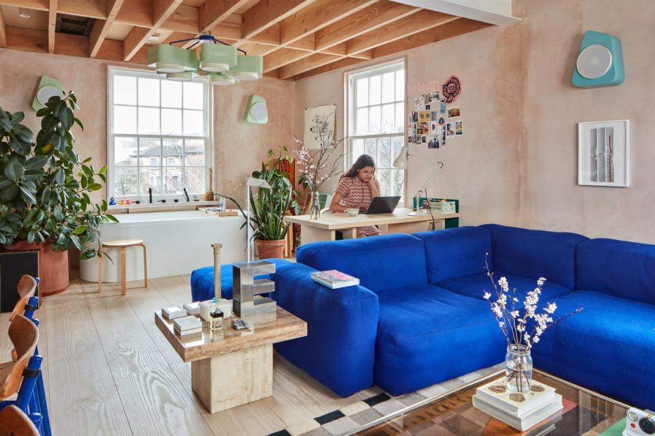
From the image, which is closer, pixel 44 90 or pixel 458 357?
pixel 458 357

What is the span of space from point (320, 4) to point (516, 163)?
2279 millimetres

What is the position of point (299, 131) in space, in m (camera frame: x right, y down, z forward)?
(-0.42, -1.32, 7.71)

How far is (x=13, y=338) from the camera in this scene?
174cm

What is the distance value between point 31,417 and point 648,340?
270 centimetres

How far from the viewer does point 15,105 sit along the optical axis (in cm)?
590

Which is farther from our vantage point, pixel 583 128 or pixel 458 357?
pixel 583 128

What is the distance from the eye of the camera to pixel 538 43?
421 cm

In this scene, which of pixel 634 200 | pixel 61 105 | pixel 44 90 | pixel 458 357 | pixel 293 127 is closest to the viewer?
pixel 458 357

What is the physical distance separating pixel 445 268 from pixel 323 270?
3.51ft

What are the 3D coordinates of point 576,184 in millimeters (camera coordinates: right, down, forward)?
(1966, -261, 4008)

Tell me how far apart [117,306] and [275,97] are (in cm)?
417

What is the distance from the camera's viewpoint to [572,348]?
285 centimetres

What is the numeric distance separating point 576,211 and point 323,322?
2390mm

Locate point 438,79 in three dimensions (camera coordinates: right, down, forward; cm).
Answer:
(113, -141, 517)

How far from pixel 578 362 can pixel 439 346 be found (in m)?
0.76

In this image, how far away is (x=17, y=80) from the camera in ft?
19.3

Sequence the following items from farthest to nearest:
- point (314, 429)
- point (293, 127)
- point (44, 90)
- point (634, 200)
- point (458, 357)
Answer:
1. point (293, 127)
2. point (44, 90)
3. point (634, 200)
4. point (458, 357)
5. point (314, 429)

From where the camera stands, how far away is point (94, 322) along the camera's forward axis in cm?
420

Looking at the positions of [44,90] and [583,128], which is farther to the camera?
[44,90]

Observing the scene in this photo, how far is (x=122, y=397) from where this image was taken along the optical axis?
2.86 meters

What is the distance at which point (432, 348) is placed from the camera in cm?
285

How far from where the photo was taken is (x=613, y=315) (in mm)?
2916
